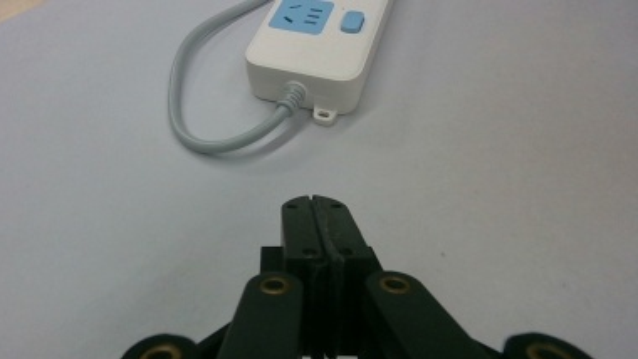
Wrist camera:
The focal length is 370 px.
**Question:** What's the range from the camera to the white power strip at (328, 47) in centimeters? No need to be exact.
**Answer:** 21 cm.

